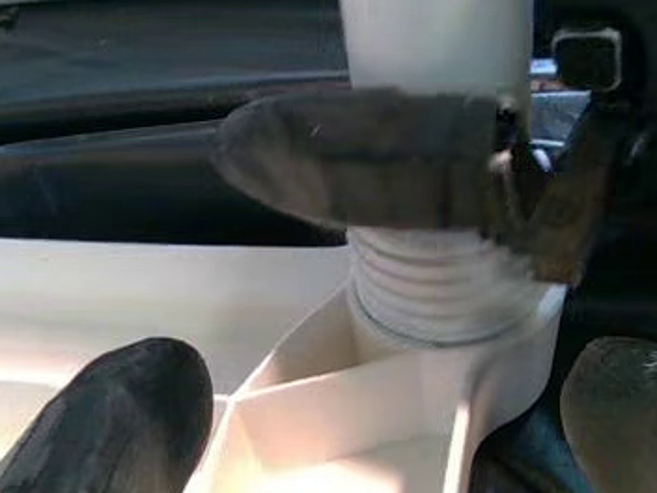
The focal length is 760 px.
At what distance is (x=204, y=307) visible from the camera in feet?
0.681

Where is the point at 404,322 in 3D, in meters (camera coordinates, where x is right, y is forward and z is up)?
(0.017, 0.170, -0.017)

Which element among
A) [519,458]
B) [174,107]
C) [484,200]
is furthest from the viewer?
[174,107]

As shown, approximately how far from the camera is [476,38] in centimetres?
12.8

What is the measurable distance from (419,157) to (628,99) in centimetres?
3.7

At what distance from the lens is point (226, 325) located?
20.7cm

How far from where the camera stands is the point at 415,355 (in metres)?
0.167

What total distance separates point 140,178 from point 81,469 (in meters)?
0.190

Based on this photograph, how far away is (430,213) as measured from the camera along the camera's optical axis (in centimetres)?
12.9

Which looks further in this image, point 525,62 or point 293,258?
point 293,258

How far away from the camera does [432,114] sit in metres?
0.127

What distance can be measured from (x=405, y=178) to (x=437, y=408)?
6.6cm

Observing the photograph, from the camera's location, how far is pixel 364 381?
0.168m

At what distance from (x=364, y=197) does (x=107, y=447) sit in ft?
0.240

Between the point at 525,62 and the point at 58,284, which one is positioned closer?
the point at 525,62

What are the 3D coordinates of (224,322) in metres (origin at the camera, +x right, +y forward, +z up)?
(-0.028, 0.207, -0.021)

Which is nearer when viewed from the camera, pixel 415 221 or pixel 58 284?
pixel 415 221

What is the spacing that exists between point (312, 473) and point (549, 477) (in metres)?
0.055

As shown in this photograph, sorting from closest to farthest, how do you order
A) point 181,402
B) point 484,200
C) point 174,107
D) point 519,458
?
point 181,402
point 484,200
point 519,458
point 174,107

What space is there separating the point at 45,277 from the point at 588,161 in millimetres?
157

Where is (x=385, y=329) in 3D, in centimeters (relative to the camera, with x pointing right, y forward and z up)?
(1.3, 17.6, -1.9)

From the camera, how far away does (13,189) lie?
0.256 metres

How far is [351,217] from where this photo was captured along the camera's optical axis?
0.138 metres
